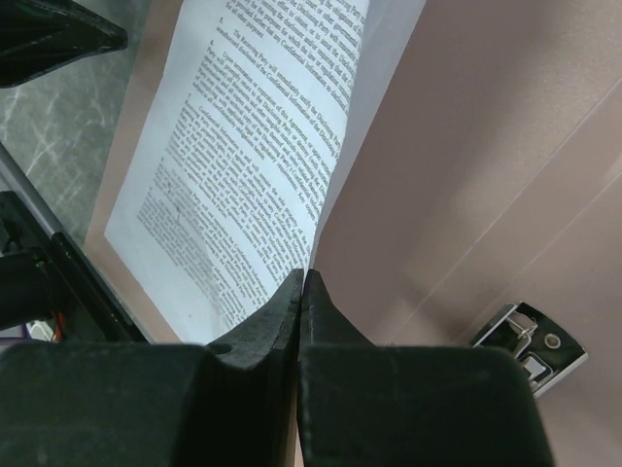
Question: Need depth of the spot at pixel column 109, row 265 from the camera.
Options: 310 millimetres | 629 millimetres | 153 millimetres | 75 millimetres
Answer: 310 millimetres

Question: Tell me how far into the scene the spot at pixel column 384, row 198 sits, measured from the camera.
Options: 558 millimetres | 176 millimetres | 313 millimetres
Answer: 176 millimetres

Question: What's the depth of the spot at pixel column 460, row 16 in this frame?
Options: 322 millimetres | 146 millimetres | 707 millimetres | 1553 millimetres
Answer: 146 millimetres

Question: Is the gap between the camera and the spot at pixel column 353, row 272 smaller than 80 millimetres?
Options: No | Yes
Answer: No

